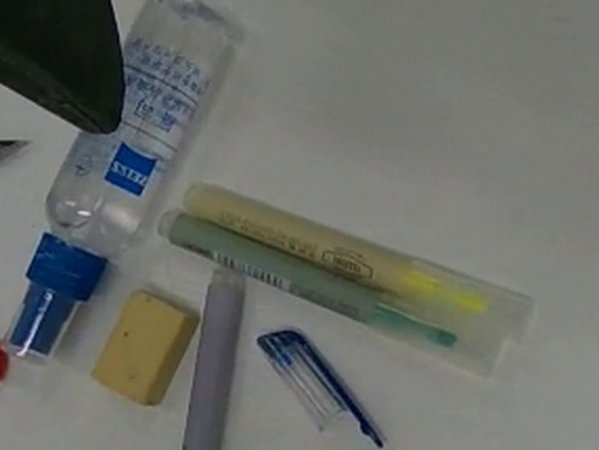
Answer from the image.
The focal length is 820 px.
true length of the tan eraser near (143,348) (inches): 1.3
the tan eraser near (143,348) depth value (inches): 10.2
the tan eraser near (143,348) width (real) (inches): 0.9
